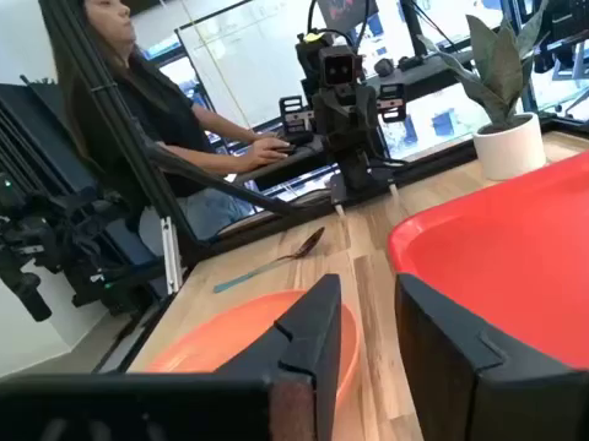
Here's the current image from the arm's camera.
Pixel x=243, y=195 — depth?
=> roughly 771 mm
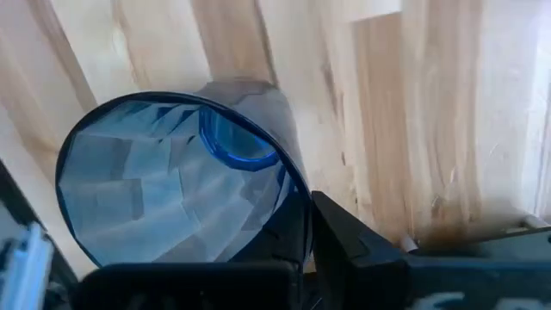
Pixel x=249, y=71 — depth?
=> roughly 196 mm
